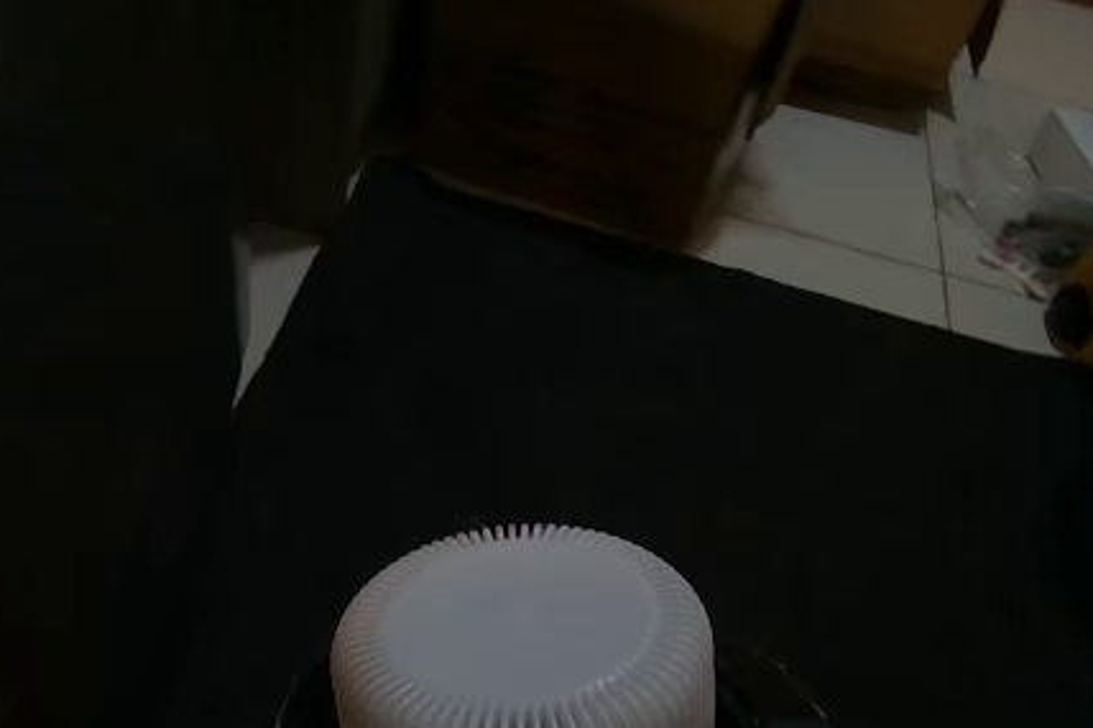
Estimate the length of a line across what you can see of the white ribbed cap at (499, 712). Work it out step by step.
Actual span ≈ 2.7 cm
Opposite edges: (338, 712), (713, 712)
Span in the image = 713 − 338 = 375 px
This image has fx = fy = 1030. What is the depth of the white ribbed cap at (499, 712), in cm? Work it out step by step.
Distance = focal length × actual span / span in the image = 1030 × 2.7 / 375 = 7.4 cm
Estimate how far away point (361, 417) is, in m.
0.949
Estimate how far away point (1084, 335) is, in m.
1.141
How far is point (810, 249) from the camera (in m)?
1.203
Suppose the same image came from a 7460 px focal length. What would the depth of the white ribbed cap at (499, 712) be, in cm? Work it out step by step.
Distance = focal length × actual span / span in the image = 7460 × 2.7 / 375 = 53.7 cm
